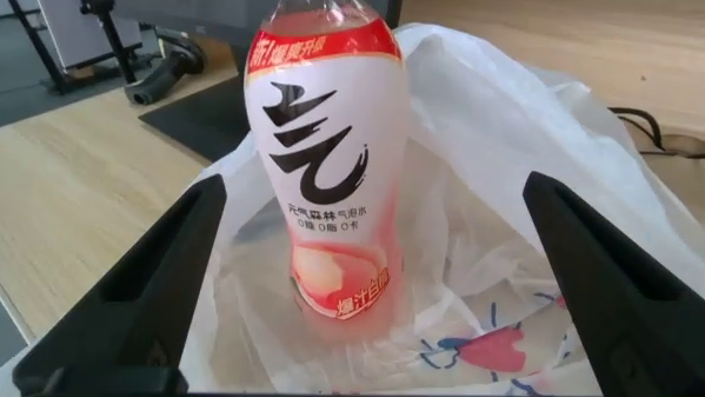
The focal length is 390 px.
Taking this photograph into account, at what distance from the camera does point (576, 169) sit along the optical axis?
188 millimetres

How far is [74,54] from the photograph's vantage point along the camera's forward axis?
0.861 meters

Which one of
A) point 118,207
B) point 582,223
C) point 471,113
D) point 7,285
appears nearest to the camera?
point 582,223

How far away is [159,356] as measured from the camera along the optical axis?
0.249ft

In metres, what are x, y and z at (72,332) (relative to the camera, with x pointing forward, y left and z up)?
(0.066, 0.050, -0.024)

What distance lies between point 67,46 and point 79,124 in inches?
17.46

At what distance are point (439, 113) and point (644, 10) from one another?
0.312m

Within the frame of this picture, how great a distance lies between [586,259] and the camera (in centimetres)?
8.9

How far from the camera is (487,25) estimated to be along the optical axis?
45.0 cm

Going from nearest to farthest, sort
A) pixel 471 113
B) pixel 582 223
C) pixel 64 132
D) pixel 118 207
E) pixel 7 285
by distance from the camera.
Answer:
1. pixel 582 223
2. pixel 471 113
3. pixel 7 285
4. pixel 118 207
5. pixel 64 132

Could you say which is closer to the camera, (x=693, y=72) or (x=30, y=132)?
(x=693, y=72)

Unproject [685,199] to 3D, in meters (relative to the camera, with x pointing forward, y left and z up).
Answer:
(0.327, -0.285, -0.001)

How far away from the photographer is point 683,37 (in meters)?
0.362

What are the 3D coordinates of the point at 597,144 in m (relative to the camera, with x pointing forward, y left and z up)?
(0.185, -0.118, 0.026)

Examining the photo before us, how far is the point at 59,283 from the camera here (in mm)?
310

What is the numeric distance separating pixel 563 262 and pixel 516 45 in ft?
1.372

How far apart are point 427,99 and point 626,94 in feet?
1.070

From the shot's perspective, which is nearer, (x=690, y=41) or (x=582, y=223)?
(x=582, y=223)

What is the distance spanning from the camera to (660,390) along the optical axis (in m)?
0.066

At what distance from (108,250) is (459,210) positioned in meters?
0.304

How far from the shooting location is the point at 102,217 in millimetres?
378

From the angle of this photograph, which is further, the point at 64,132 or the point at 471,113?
the point at 64,132
